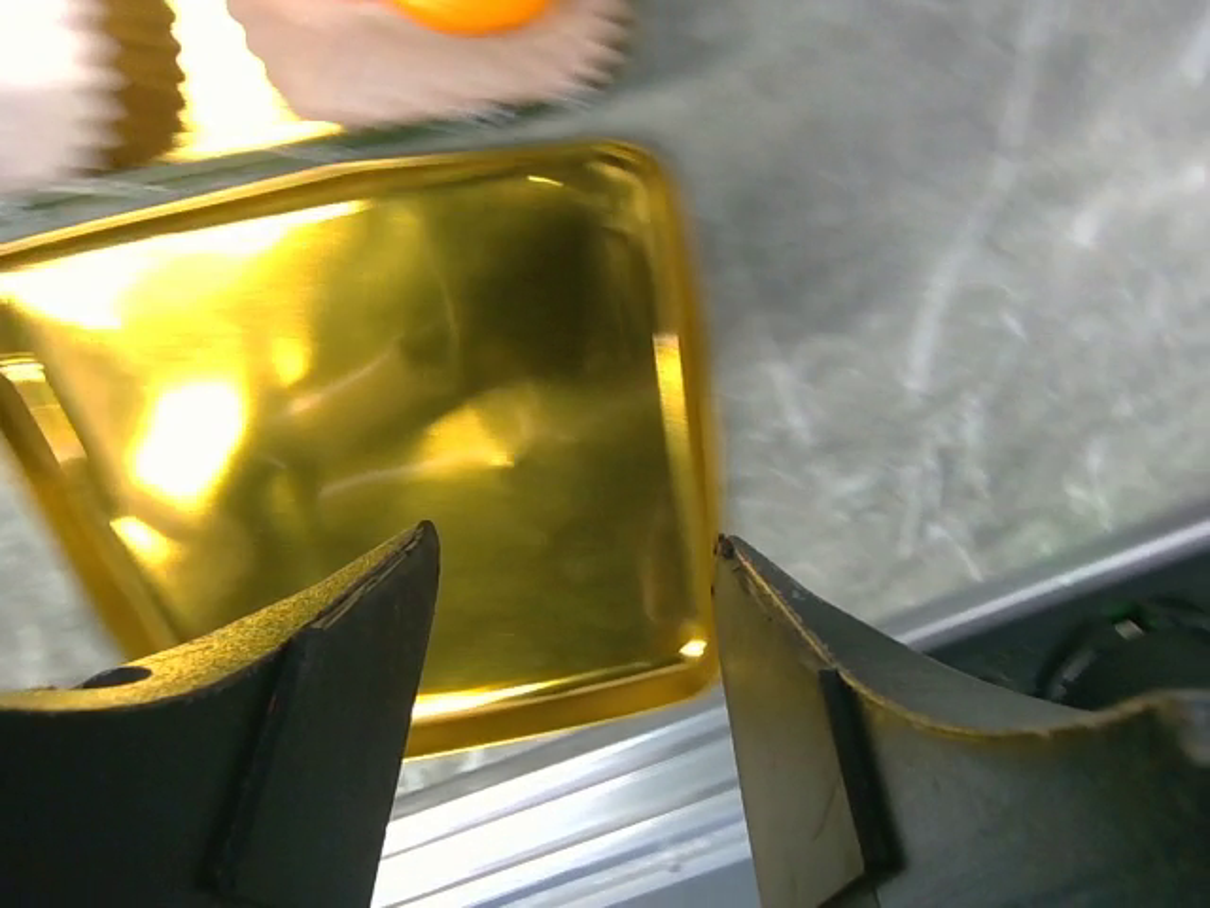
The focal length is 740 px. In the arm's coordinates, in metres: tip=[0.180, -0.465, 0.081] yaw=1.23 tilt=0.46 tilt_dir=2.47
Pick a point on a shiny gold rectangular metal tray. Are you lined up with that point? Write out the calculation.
Shiny gold rectangular metal tray: pixel (271, 373)
Where the gripper would land: (546, 420)
Gap right in the picture ≈ -0.072 m
Gap up in the picture ≈ 0.017 m
Picture right, in the arm's axes = (cos(yaw), sin(yaw)) = (cos(1.23), sin(1.23)) = (0.334, 0.942)
Picture up, in the arm's axes = (-sin(yaw), cos(yaw)) = (-0.942, 0.334)
Move = gap right × picture right + gap up × picture up = -0.072 × (0.334, 0.942) + 0.017 × (-0.942, 0.334) = (-0.040, -0.062) m
Target = tip + move = (0.180, -0.465) + (-0.040, -0.062) = (0.140, -0.527) m
Length of the move = √((-0.040)² + (-0.062)²) = 0.074 m
Lined up (within 0.02 m)? 0.074 ≥ 0.02, so no
